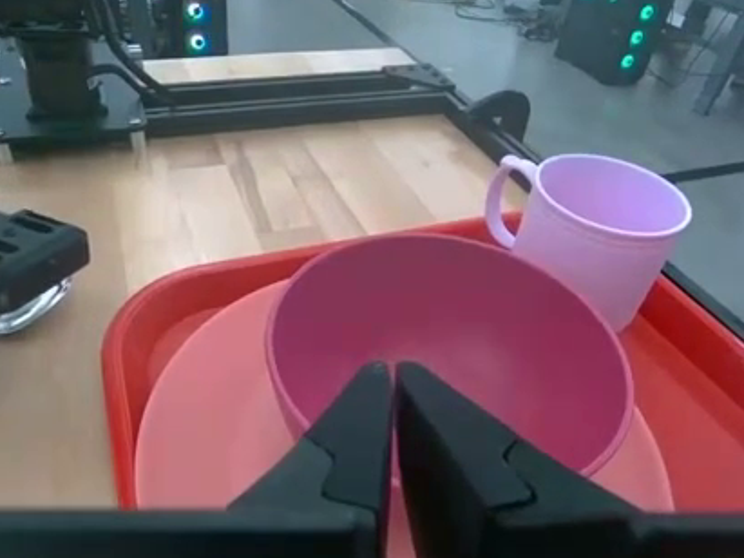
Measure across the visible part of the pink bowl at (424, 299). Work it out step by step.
Real span ≈ 15.0 cm
Edges: (269, 322), (628, 370)
Apparent span = √((628 - 269)² + (370 - 322)²) = 362 px
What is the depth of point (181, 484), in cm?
25.8
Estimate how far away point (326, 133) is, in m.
0.57
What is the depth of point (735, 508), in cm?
28.9
